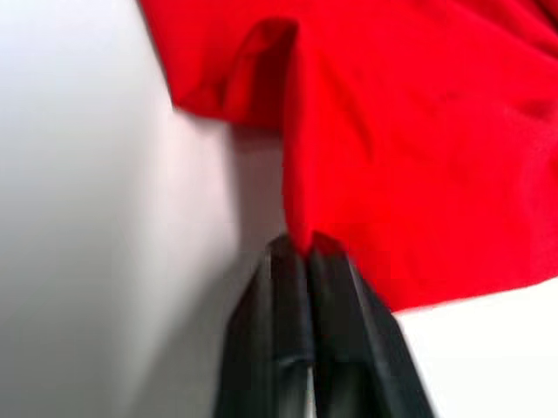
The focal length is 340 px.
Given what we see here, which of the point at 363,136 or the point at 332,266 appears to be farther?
the point at 363,136

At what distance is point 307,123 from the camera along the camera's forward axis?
10.5cm

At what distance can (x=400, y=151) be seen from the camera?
12.6 centimetres

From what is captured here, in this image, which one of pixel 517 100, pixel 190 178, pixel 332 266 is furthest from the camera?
pixel 517 100

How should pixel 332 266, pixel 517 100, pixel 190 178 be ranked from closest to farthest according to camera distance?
pixel 332 266 → pixel 190 178 → pixel 517 100

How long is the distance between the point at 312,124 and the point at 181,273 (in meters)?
0.059

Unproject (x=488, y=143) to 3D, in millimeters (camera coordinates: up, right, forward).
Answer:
(26, 85, 139)

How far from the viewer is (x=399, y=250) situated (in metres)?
0.110

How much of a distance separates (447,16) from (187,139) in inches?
5.67

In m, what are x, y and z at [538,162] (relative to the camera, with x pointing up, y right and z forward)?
(0.019, 0.111, 0.147)

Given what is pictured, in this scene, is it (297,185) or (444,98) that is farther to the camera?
(444,98)

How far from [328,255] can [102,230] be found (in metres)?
0.060

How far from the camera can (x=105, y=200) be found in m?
0.095

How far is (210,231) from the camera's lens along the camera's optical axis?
10.2 cm

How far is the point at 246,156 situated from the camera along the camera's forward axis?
11.5cm

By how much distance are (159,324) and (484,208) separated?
119 mm

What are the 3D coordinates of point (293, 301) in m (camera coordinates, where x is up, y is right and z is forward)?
(-0.018, 0.002, 0.065)

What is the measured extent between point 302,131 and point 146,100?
0.052m

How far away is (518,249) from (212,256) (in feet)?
0.368

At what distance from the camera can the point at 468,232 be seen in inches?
4.83

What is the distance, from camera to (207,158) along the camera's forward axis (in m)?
0.111

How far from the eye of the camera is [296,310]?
0.208ft
